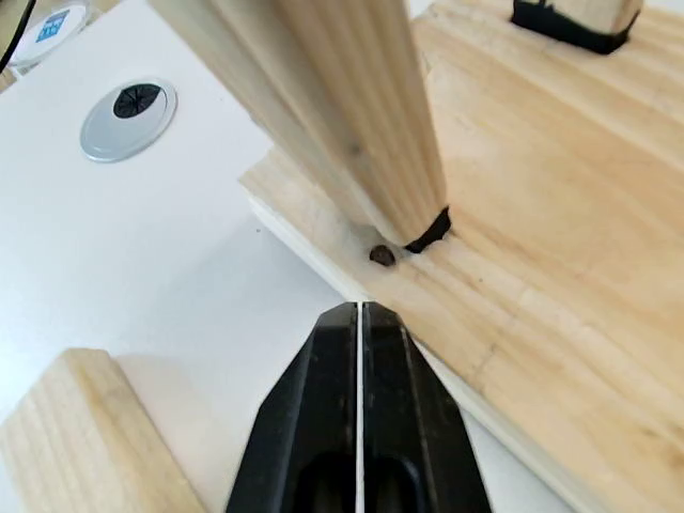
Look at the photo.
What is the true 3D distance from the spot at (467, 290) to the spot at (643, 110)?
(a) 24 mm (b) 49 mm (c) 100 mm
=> (c) 100 mm
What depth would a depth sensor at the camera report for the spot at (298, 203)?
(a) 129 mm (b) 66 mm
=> (a) 129 mm
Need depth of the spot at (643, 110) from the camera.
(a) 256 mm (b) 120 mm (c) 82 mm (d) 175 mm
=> (b) 120 mm
